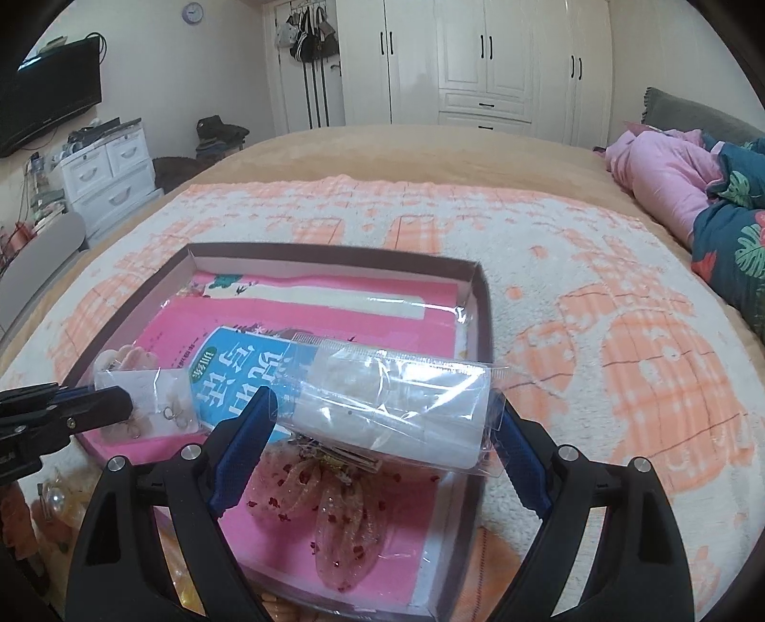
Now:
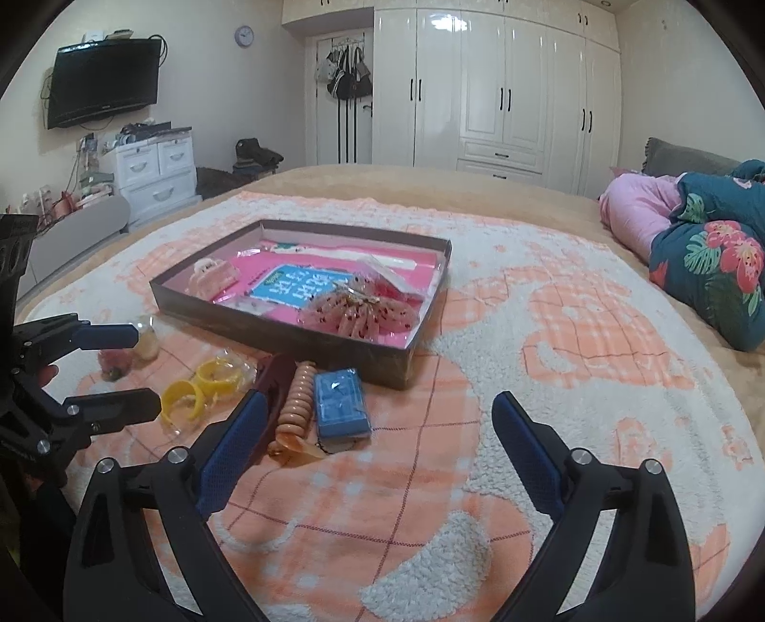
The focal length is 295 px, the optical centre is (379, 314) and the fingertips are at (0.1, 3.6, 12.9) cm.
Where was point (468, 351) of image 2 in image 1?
[531, 517]
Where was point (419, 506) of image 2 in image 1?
out of view
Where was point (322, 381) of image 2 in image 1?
out of view
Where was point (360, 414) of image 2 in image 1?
out of view
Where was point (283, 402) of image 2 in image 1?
out of view
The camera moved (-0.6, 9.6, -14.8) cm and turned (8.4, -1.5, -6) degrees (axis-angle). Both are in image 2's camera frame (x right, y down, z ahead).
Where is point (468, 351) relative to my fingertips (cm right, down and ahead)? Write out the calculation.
Same point in image 1: (531, 517)
Lens distortion: too large to triangulate
Estimated depth ~ 23.7 cm
Right of the camera ~ 7.4 cm
Down from the camera ~ 3.0 cm
From the fingertips = (right, down, depth) - fingertips = (7.4, 3.0, 23.7) - (0.1, 3.6, 12.9) = (7.3, -0.6, 10.8) cm
Would the fingertips close on that exact spot? no
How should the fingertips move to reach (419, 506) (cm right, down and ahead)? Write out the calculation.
Same point in image 1: out of view, so can't triangulate
Estimated depth ~ 12.8 cm
Right of the camera ~ 2.1 cm
Down from the camera ~ 9.9 cm
From the fingertips = (right, down, depth) - fingertips = (2.1, 9.9, 12.8) - (0.1, 3.6, 12.9) = (2.0, 6.3, -0.1) cm
Would the fingertips close on that exact spot? no
